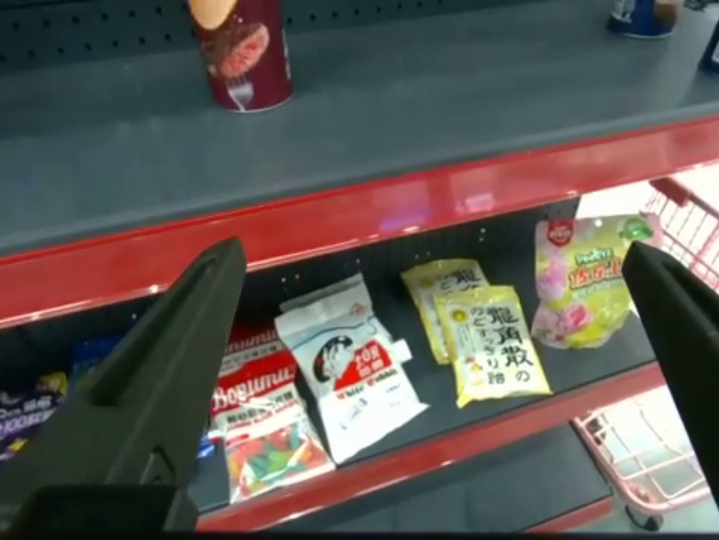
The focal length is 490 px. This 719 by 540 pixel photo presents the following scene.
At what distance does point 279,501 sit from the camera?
1.942 feet

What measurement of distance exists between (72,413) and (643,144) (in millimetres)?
394

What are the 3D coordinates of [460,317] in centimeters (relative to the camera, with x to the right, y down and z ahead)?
(15.0, 7.2, 71.9)

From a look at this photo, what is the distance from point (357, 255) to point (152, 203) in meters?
0.47

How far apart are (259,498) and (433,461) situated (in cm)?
22.2

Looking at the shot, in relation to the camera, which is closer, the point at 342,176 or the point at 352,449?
the point at 342,176

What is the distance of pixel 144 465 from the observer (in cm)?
7.8

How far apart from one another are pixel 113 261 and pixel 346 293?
44.6cm

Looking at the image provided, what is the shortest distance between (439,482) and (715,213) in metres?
0.69

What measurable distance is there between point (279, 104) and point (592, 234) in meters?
0.43

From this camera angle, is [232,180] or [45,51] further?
[45,51]

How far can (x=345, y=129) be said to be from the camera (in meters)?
0.37

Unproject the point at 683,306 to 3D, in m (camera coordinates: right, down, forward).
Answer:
(0.068, 0.008, 0.097)

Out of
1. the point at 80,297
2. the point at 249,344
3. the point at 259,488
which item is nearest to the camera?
the point at 80,297

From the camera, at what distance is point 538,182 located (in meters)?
0.34

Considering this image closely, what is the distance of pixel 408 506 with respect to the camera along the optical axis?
0.93m

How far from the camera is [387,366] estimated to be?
2.157 feet

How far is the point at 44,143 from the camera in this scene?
39.1 centimetres

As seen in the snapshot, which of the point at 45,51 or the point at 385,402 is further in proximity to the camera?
the point at 385,402

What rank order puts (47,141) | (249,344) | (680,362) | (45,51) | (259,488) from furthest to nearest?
(249,344)
(259,488)
(45,51)
(47,141)
(680,362)

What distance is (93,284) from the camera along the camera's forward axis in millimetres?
303

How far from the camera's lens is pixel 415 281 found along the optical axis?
792 mm

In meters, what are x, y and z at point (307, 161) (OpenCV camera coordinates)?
(-0.035, -0.073, 0.338)
